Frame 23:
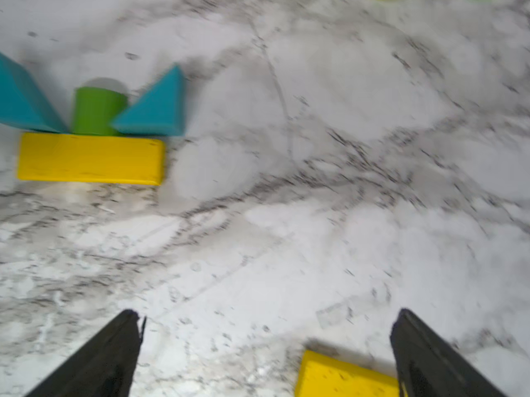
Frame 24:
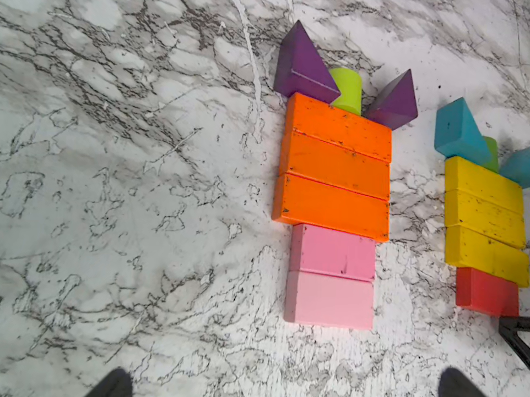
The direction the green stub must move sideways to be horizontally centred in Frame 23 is right.
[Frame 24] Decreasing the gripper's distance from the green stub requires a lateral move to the right.
